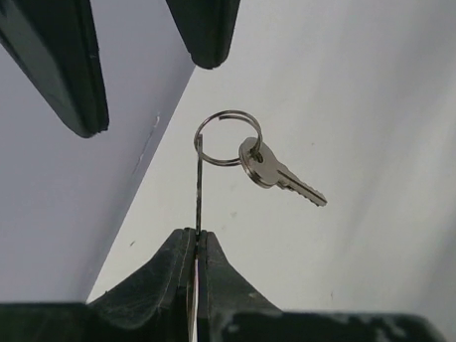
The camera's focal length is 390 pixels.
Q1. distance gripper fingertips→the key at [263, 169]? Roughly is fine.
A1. That's about 4 cm.

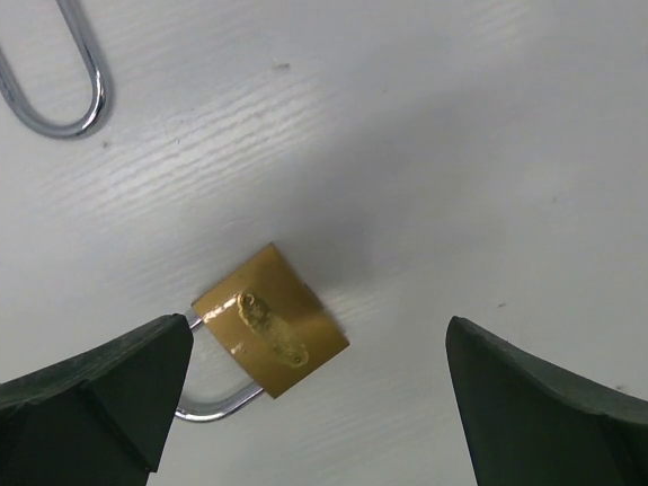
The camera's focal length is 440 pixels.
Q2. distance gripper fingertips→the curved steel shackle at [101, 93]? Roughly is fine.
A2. That's about 15 cm.

